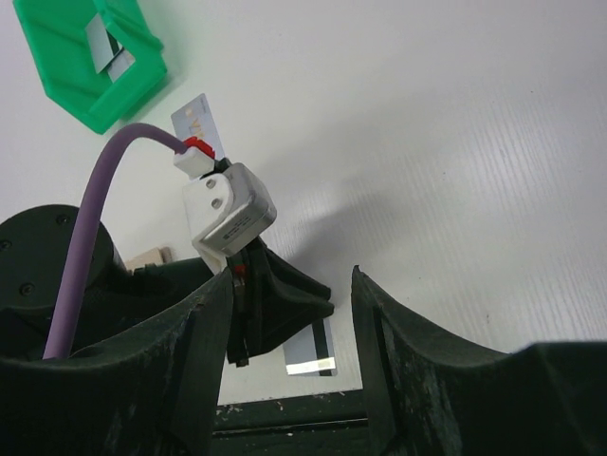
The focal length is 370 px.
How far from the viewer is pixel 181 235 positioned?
0.429m

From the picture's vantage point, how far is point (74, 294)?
0.465 ft

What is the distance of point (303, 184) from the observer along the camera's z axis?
14.37 inches

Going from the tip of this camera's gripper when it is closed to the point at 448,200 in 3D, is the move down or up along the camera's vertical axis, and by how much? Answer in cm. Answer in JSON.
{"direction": "up", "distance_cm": 4.4}

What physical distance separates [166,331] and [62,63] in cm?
48.6

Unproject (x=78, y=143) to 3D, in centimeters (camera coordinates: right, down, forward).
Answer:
(-31.3, -11.8, 50.7)

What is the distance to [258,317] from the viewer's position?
0.268m

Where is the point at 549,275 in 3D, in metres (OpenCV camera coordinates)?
(0.185, 0.035, 0.281)

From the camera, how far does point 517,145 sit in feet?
0.951

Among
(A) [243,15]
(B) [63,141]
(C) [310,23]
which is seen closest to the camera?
(C) [310,23]

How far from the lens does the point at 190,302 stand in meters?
0.110

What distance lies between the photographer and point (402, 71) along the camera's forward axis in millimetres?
326

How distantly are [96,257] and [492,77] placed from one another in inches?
12.20

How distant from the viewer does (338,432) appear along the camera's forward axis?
35.3 cm

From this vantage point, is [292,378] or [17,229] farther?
[292,378]

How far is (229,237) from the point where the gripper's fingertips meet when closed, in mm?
70

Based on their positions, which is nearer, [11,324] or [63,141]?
[11,324]

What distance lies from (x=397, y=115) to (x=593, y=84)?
5.59 inches

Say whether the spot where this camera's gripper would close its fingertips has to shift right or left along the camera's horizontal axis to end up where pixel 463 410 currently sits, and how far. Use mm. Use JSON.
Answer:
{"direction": "right", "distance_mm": 28}

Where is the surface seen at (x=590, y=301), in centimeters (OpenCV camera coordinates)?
(20.9, 5.3, 27.0)

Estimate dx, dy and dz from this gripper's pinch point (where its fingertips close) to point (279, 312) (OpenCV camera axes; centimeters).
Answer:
(-1.5, 4.4, 14.0)

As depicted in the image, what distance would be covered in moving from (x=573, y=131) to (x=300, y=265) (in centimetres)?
25.0

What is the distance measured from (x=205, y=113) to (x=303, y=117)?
0.122 metres

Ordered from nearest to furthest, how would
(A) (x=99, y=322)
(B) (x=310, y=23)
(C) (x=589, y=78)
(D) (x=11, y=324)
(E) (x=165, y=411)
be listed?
(E) (x=165, y=411) < (D) (x=11, y=324) < (A) (x=99, y=322) < (C) (x=589, y=78) < (B) (x=310, y=23)

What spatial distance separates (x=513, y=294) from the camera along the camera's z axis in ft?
0.953

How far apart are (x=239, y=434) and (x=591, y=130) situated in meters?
0.427
